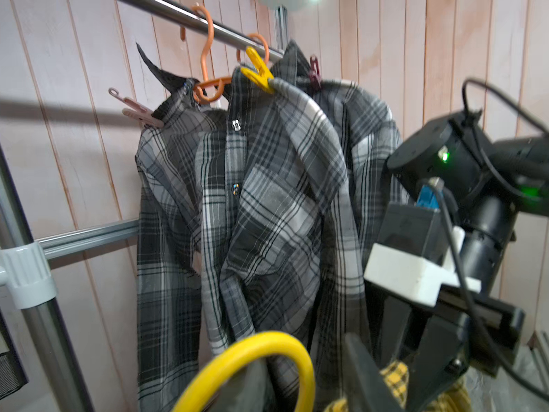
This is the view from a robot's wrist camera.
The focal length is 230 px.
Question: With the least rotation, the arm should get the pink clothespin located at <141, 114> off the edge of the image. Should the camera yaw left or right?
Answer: right

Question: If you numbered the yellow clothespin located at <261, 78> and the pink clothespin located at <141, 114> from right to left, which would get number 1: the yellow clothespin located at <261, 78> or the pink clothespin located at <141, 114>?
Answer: the yellow clothespin

